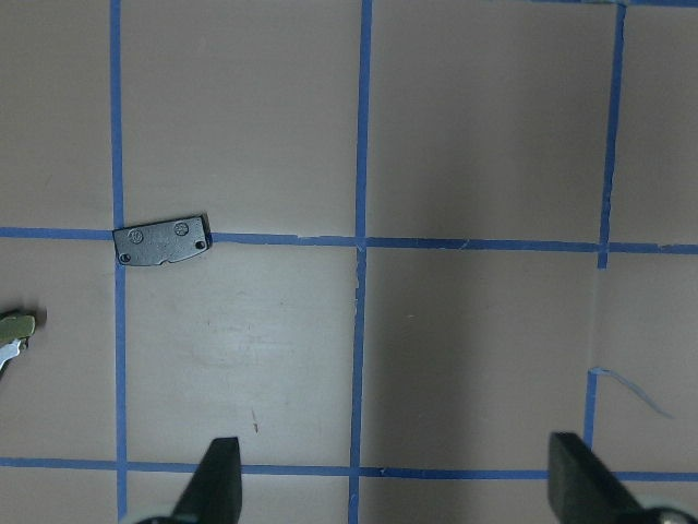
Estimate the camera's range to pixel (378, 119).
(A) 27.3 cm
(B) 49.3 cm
B
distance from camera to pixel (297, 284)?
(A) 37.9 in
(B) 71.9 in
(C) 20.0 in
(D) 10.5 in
C
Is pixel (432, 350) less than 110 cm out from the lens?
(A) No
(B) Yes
B
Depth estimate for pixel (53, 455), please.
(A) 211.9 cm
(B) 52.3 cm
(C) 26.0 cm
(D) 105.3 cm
B
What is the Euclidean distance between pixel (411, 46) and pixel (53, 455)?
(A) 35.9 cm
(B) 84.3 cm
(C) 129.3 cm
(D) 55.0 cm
D
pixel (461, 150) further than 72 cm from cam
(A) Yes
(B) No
B
